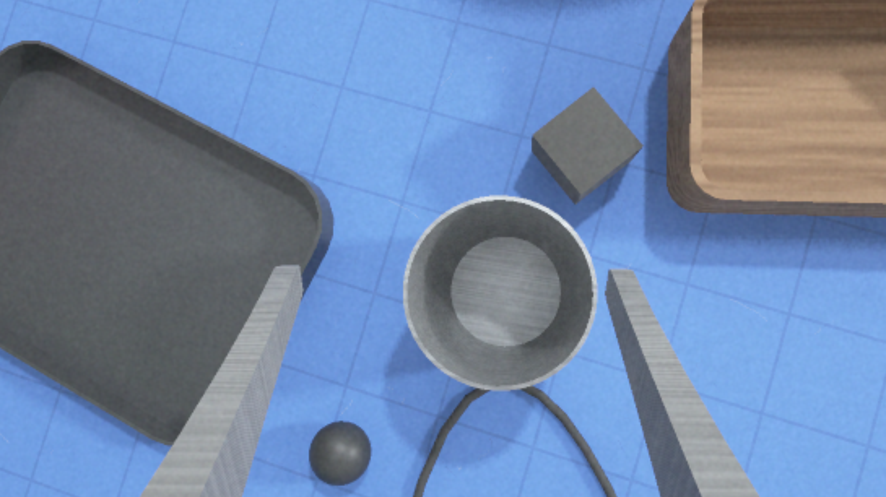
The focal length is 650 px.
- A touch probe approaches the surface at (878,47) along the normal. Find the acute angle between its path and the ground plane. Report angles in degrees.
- 90°
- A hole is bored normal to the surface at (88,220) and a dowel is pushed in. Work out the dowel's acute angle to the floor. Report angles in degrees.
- 90°
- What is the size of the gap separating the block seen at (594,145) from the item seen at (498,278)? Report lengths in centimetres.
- 2.0 centimeters
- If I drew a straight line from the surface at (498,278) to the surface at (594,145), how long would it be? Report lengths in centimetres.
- 7.6 centimeters
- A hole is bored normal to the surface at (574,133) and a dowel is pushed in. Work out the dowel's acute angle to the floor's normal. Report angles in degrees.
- 0°
